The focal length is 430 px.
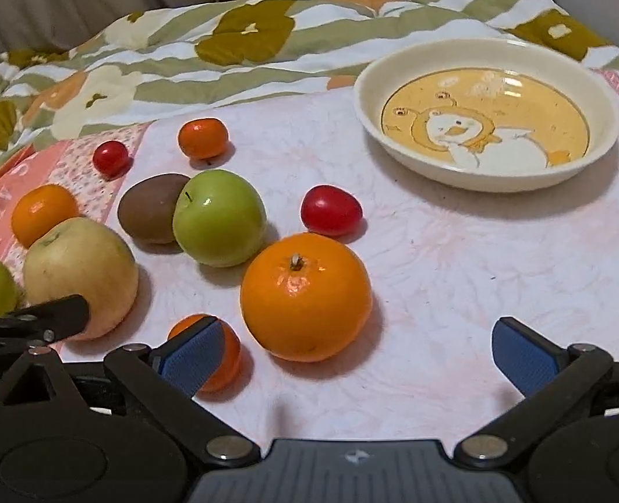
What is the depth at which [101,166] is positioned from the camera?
0.341 m

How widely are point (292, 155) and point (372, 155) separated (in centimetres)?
6.0

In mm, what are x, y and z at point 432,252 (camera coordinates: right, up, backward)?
(69, -1, -237)

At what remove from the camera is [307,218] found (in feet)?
0.823

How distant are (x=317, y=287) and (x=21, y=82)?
1334 mm

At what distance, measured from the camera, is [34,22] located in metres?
1.196

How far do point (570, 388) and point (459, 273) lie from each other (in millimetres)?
161

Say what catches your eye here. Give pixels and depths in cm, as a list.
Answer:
- green apple (219,217): 22.7 cm
- cream bowl (605,117): 24.7 cm
- kiwi (154,208): 26.0 cm
- large yellow apple (81,277): 21.0 cm

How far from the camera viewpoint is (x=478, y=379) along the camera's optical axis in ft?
0.606

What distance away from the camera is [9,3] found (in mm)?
1119

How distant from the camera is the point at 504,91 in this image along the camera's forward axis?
318mm

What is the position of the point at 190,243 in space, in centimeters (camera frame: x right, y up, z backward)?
(-6.6, 0.4, -23.5)

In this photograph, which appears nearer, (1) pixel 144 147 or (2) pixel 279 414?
(2) pixel 279 414

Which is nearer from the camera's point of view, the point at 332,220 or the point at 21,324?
the point at 21,324

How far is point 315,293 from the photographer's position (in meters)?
0.183

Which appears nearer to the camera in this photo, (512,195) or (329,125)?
(512,195)

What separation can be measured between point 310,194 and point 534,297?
0.458 ft

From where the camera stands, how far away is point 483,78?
13.15 inches
